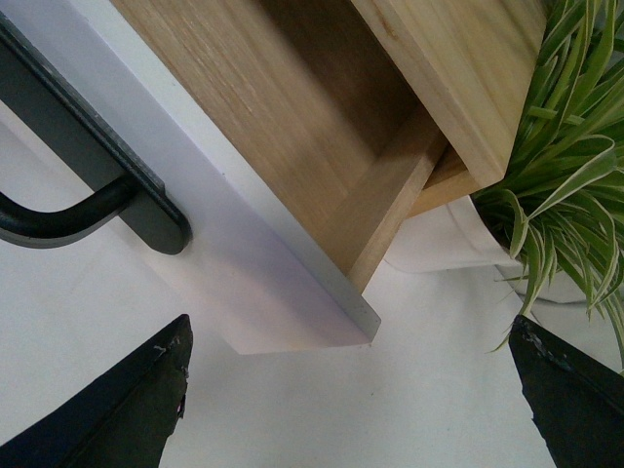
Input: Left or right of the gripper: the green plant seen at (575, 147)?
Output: Aligning the TCP with the green plant seen at (575, 147) requires a shift to the right.
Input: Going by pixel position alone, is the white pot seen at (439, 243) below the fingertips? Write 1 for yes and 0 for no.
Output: 0.
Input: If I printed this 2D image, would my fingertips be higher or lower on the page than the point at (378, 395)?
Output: In the 2D image, the fingertips appear higher than the point at (378, 395).
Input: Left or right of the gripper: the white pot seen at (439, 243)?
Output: Aligning the TCP with the white pot seen at (439, 243) requires a shift to the right.
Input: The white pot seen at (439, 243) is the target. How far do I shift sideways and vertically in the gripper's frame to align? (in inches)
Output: Aligning the claw with the white pot seen at (439, 243) in gripper coordinates takes 4.3 in right and 4.5 in down.
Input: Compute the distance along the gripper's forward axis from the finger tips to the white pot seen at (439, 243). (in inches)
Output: Along where the gripper points, the separation between its tips and the white pot seen at (439, 243) is 9.2 in.
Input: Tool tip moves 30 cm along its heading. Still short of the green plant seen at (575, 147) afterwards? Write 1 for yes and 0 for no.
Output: 0
